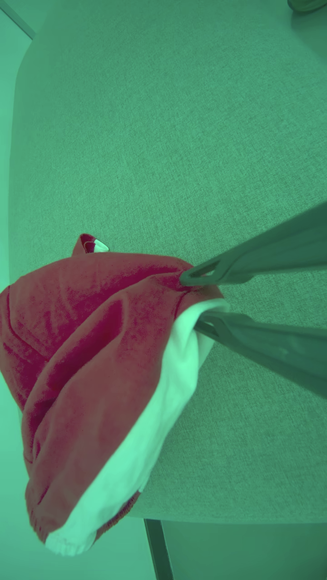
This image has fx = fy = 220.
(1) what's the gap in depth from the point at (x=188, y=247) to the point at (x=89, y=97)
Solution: Depth difference is 8.4 centimeters.
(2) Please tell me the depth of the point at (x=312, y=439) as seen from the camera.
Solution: The camera is 11.7 centimeters from the point at (x=312, y=439).
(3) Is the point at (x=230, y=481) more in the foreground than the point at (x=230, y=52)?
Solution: yes
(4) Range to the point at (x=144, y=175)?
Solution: 20.1 centimeters from the camera.
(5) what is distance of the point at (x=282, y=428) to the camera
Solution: Looks like 12.7 centimeters.
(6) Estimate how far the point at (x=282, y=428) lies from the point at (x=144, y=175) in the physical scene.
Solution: Somewhere around 21.9 centimeters.
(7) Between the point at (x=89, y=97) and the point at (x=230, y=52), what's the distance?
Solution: Best guess: 17.2 centimeters.
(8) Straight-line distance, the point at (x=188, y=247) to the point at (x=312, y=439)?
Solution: 14.2 centimeters
